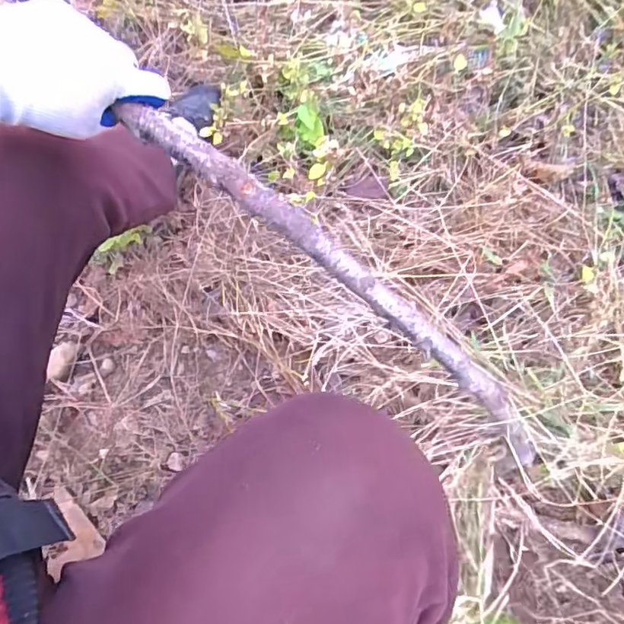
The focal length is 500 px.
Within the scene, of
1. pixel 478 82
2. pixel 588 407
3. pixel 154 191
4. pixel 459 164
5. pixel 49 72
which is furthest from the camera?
pixel 478 82

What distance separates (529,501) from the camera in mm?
627

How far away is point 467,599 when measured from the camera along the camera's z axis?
0.506 metres

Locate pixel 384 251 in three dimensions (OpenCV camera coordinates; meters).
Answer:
(0.111, -0.093, 0.774)

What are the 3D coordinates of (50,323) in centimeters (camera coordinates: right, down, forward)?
(-22.5, 1.0, 43.4)

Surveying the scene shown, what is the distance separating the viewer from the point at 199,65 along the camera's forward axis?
880 millimetres

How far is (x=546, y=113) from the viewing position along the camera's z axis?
889 mm

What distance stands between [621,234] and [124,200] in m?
0.730

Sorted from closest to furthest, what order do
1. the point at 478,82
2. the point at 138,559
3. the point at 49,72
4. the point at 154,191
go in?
1. the point at 138,559
2. the point at 49,72
3. the point at 154,191
4. the point at 478,82

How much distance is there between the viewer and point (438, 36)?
3.121ft

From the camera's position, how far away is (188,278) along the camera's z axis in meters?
0.774

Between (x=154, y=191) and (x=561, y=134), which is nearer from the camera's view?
(x=154, y=191)

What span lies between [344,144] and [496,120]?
26.4 centimetres

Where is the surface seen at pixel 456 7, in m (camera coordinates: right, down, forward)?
(0.274, -0.577, 0.958)

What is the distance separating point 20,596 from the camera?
28.3 cm

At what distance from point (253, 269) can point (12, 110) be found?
17.93 inches

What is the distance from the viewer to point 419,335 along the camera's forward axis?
436 millimetres

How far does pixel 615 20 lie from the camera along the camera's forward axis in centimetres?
96.5

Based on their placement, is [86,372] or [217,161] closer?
[217,161]

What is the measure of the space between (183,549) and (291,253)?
612mm

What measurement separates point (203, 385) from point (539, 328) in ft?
1.556

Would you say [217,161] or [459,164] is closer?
[217,161]

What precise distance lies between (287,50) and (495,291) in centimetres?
55.1
